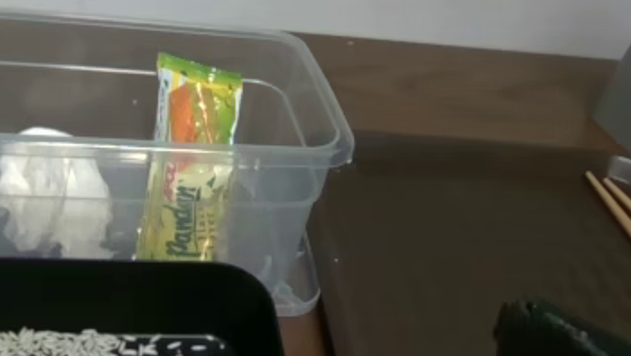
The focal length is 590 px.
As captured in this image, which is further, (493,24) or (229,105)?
(493,24)

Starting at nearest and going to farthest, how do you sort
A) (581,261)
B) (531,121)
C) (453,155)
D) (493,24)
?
(581,261) < (453,155) < (531,121) < (493,24)

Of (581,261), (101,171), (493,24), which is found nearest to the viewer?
(101,171)

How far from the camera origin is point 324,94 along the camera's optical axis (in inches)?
11.65

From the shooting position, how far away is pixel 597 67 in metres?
0.695

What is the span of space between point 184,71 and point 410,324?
185mm

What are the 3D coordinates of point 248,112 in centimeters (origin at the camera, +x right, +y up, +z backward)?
(-4.2, 4.1, -35.7)

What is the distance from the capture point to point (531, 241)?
407mm

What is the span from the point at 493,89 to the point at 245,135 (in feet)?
1.043

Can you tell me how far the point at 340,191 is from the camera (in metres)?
0.403

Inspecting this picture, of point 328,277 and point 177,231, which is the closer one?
point 177,231

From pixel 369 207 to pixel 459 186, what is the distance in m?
0.081

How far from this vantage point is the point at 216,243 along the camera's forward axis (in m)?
0.280

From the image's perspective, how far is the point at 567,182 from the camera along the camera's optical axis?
477 mm

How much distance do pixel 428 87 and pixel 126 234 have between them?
0.377 metres

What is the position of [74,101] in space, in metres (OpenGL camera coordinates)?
(-0.149, 0.047, -0.341)

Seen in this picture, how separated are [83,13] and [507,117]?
41.3 cm

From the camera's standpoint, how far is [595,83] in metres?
0.655

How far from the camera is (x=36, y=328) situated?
0.262m

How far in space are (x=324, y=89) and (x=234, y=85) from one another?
0.202 feet

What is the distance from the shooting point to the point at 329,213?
383 millimetres

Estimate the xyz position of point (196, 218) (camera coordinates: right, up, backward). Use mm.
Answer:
(-55, -18, -264)
